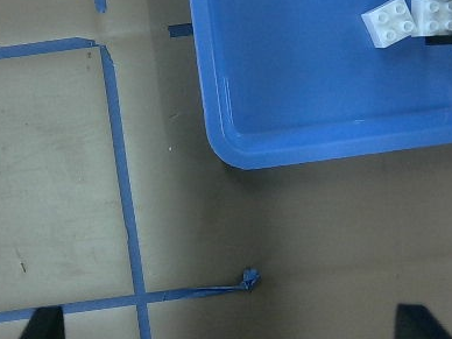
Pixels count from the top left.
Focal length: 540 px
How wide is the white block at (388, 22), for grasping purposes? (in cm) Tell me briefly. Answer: Around 3.6 cm across.
